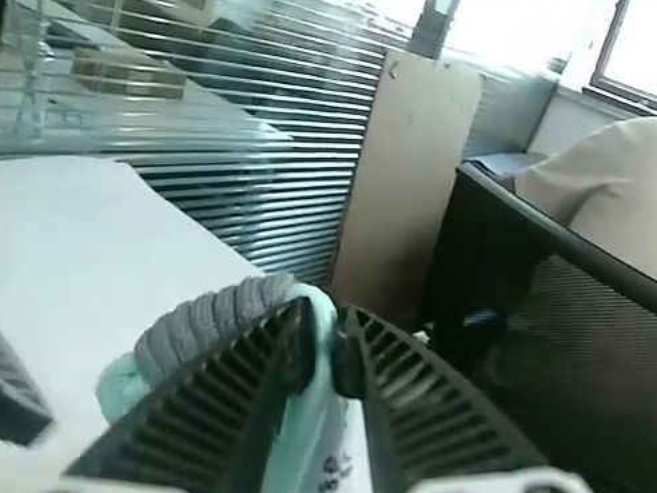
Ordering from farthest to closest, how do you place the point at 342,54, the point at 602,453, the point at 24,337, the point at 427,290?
the point at 427,290 → the point at 342,54 → the point at 602,453 → the point at 24,337

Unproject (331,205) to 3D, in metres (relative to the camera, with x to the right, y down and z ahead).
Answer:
(0.007, -0.088, 1.268)

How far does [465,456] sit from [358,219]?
1194 mm

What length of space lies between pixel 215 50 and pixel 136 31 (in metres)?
0.13

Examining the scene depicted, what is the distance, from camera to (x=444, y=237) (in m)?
1.61

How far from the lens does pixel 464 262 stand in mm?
1613

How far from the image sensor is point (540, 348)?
766 mm

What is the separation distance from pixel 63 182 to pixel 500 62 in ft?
3.91

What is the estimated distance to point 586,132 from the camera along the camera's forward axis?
193.9cm

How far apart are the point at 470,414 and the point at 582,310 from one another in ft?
2.24

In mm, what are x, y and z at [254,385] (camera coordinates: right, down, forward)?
(-12, 23, 103)

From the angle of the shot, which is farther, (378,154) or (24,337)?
(378,154)

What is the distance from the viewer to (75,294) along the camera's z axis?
538 mm

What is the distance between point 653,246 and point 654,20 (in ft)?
5.03

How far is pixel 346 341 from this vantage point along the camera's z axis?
0.12 m

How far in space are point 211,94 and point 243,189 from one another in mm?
197

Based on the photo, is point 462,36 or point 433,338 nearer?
point 433,338

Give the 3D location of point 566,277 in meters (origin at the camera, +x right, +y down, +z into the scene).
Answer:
(0.292, 0.038, 0.732)

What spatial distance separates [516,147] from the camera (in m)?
1.88

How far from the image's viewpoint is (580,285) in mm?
720

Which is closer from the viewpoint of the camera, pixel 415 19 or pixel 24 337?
pixel 24 337

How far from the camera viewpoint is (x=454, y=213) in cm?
159.3

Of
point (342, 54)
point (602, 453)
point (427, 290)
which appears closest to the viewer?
point (602, 453)
